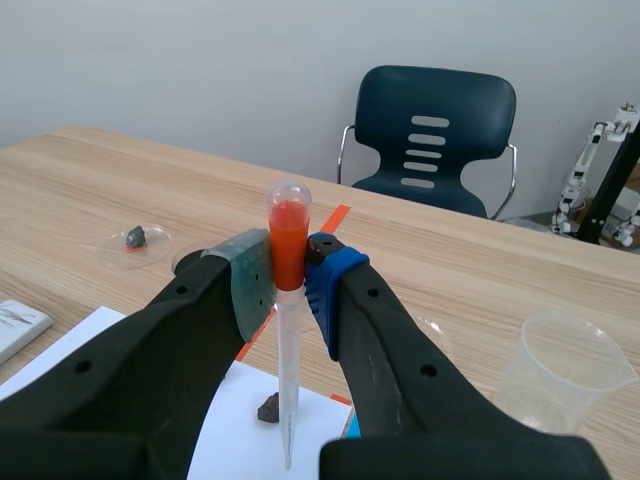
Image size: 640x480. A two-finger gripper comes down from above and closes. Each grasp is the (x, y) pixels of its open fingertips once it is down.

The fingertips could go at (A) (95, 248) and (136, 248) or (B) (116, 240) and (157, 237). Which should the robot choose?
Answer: B

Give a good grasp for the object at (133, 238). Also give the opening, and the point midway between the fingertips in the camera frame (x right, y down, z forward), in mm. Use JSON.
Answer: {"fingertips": [[118, 245], [153, 236]], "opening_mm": 45, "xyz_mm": [-257, 4, 528]}

